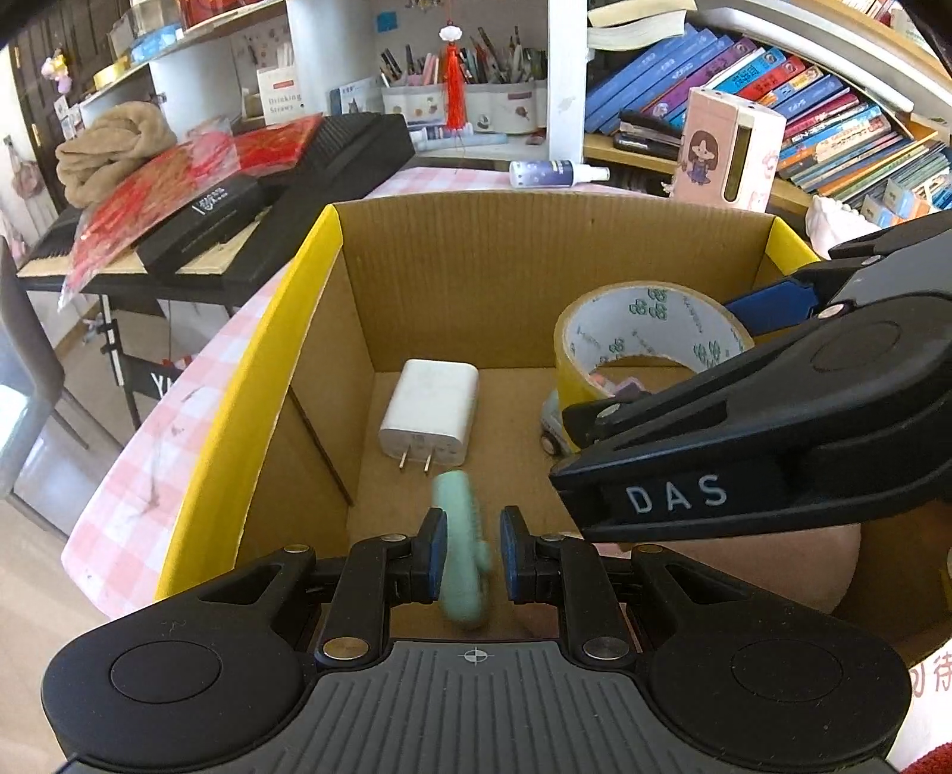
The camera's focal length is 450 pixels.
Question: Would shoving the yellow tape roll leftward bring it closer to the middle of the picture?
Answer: yes

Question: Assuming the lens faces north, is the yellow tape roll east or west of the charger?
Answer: east

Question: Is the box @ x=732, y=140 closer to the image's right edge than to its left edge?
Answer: yes

